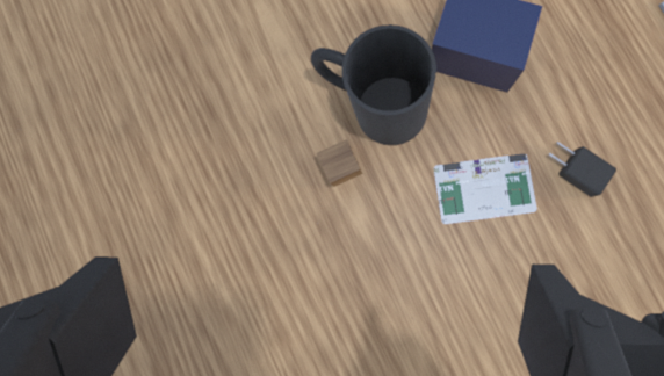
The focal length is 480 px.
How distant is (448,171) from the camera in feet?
1.42

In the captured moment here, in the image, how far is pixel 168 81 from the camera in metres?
0.48

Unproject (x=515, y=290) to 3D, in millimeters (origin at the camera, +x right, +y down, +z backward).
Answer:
(163, 91, -415)

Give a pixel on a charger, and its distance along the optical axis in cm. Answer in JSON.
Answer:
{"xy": [585, 170], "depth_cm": 39.7}

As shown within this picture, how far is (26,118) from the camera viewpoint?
498 millimetres

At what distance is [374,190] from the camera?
44.2 cm

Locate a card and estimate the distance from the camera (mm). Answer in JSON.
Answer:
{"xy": [484, 188], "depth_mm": 427}

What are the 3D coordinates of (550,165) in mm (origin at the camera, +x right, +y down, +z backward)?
(200, -20, -422)

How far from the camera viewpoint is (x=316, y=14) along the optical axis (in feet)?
1.54

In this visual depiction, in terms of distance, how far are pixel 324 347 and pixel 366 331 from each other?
39 millimetres

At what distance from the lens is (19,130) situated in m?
0.50

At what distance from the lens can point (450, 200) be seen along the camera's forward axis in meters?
0.43

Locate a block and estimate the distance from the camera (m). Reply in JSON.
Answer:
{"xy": [339, 163], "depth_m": 0.420}

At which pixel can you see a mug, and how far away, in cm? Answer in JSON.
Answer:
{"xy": [384, 80], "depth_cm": 44.8}

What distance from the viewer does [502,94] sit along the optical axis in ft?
1.43
